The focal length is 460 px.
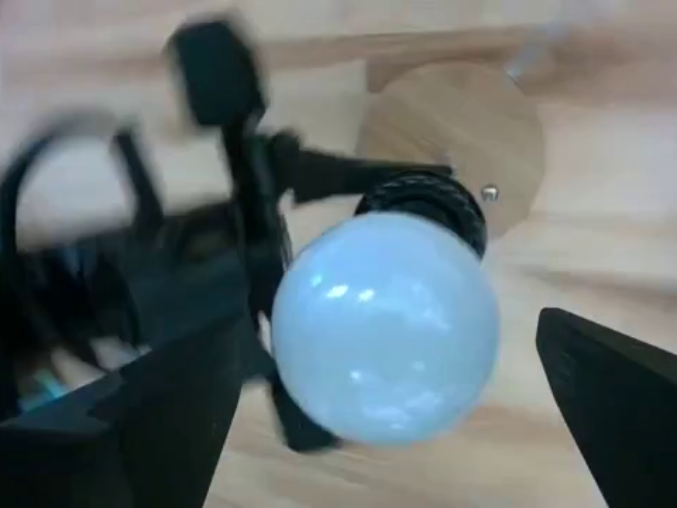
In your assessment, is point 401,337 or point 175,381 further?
point 401,337

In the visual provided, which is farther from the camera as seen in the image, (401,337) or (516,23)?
(516,23)

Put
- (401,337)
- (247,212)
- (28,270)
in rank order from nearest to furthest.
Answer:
(401,337) < (28,270) < (247,212)

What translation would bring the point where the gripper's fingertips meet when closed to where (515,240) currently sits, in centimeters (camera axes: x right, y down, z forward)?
(13.1, -2.9, 26.4)

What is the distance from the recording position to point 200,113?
0.17 meters

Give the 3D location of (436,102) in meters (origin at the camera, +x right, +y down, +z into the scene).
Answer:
(0.079, -0.122, 0.362)

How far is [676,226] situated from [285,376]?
34.0 cm

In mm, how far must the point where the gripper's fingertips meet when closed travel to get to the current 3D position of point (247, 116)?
106

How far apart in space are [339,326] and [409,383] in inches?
0.78

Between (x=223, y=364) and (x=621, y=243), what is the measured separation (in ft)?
1.14

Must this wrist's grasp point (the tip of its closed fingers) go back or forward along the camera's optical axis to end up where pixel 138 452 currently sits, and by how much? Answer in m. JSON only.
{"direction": "back", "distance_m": 0.043}

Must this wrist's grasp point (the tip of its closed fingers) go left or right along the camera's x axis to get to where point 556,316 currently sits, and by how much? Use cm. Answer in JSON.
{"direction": "right", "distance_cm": 3.1}

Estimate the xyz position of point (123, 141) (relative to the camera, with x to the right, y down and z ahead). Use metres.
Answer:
(-0.063, -0.033, 0.137)

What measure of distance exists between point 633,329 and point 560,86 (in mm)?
199

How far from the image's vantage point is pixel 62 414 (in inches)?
2.49

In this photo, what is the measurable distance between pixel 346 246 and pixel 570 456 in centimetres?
40.5

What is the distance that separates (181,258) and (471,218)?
11.0cm

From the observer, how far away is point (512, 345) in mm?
396

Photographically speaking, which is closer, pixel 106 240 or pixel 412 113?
pixel 106 240

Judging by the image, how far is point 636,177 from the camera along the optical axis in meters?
0.32

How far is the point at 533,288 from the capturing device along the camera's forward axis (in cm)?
37.6

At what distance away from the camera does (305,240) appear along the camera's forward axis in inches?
17.99

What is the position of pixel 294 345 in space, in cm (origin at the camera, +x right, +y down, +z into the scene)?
(-1.0, 2.1, 10.7)

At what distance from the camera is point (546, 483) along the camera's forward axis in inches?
16.39

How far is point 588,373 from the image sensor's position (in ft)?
0.27

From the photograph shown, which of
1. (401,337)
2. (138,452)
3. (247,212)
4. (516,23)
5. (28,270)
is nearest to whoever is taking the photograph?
(138,452)

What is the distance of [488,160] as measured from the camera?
35.7cm
